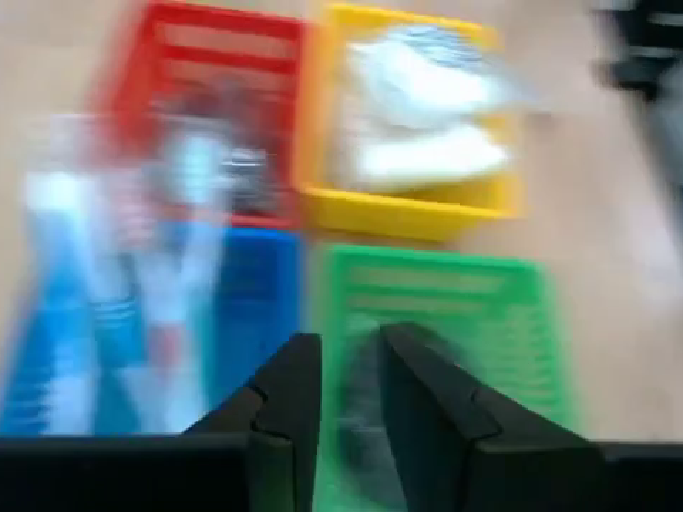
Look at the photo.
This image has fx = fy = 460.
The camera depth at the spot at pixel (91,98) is 12.1 inches.
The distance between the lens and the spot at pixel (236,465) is 1.4 inches.
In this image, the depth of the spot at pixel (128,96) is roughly 10.4 inches.
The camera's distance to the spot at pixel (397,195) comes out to 10.6 inches.
